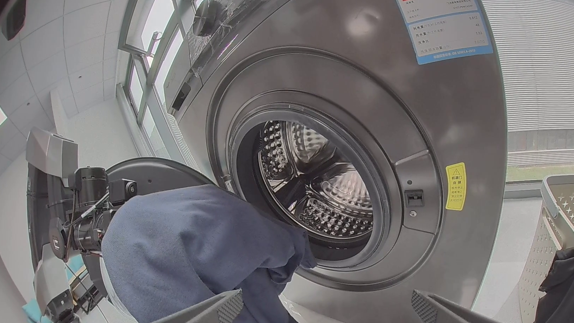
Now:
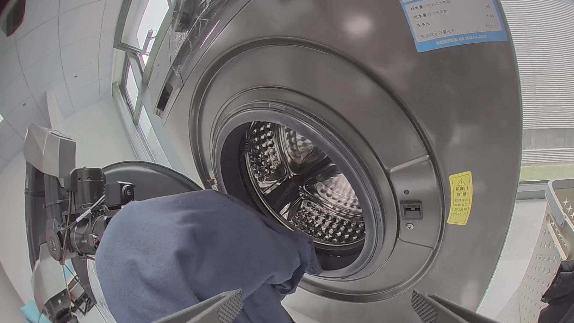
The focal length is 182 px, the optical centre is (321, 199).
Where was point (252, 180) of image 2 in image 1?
[263, 178]
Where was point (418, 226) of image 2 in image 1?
[421, 213]
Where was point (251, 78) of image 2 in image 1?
[270, 81]
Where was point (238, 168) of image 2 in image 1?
[251, 165]
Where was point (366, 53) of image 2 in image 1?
[374, 63]
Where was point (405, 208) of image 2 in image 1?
[409, 196]
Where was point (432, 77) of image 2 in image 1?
[429, 83]
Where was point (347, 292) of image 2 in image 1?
[353, 283]
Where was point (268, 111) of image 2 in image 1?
[287, 112]
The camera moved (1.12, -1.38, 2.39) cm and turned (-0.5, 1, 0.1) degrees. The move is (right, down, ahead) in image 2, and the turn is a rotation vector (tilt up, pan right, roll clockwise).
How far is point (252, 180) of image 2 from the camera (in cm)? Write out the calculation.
In image 1: (263, 178)
Lens distortion: small
Without the rotation = (263, 178) rotated by (0.5, -1, -0.1) degrees = (259, 176)
Parallax in x = 259 - 252 = 7 px, too small to triangulate
Depth by eye: about 41.3 cm
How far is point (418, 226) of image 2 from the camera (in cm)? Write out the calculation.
In image 1: (421, 213)
Lens distortion: too large to triangulate
Depth by eye: about 18.0 cm
